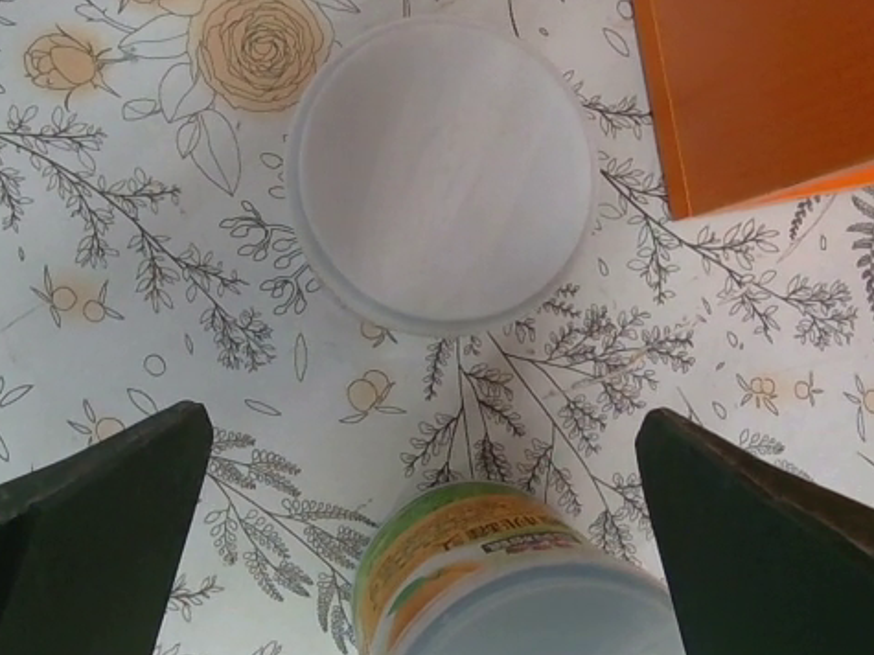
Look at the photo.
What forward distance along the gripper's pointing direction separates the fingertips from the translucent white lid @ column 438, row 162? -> about 0.037 m
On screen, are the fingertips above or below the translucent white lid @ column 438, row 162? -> below
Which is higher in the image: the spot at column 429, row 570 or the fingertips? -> the fingertips
